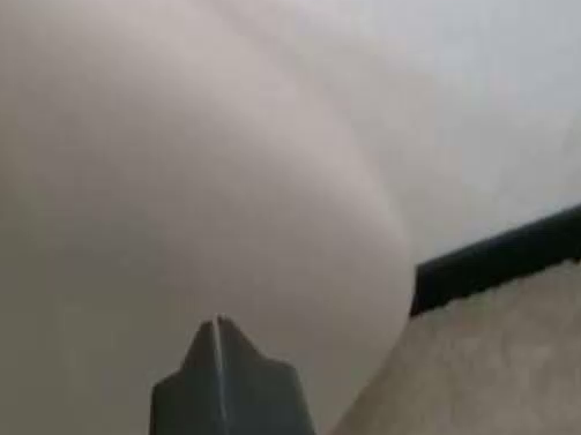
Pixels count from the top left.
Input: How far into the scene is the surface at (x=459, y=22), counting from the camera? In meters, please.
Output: approximately 0.60 meters
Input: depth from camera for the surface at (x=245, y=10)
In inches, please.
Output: approximately 23 inches
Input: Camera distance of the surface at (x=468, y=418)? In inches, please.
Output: approximately 25 inches
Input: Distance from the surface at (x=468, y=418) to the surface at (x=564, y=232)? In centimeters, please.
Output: approximately 20 centimeters
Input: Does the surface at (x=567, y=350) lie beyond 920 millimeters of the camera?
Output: no
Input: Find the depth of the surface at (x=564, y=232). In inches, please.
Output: approximately 27 inches
